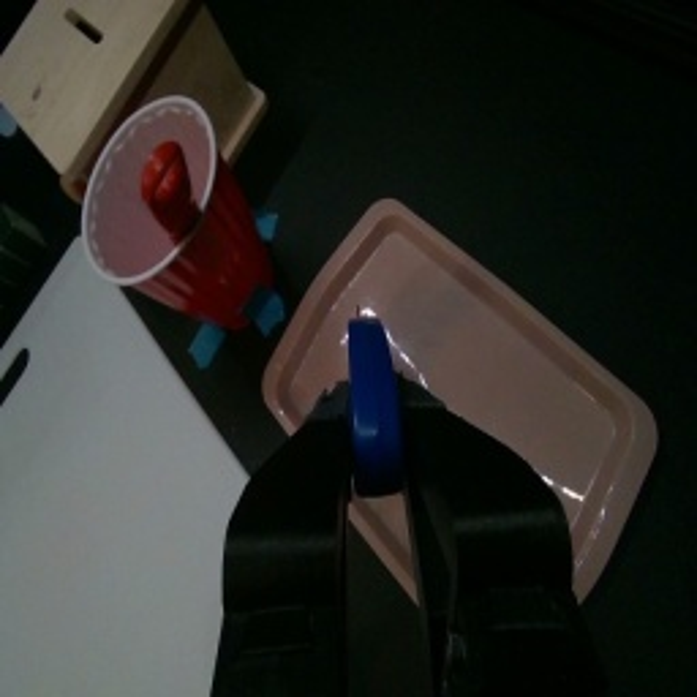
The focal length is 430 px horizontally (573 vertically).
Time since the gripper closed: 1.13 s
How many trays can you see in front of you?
One tray

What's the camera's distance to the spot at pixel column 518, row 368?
10.2 inches

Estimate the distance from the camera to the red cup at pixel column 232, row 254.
11.1 inches

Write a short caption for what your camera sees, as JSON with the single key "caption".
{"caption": "A gripper holds a blue object above a pink tray, with a red cup nearby"}

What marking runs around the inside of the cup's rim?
A pale dashed line

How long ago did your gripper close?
My gripper closed 1.13 s ago.

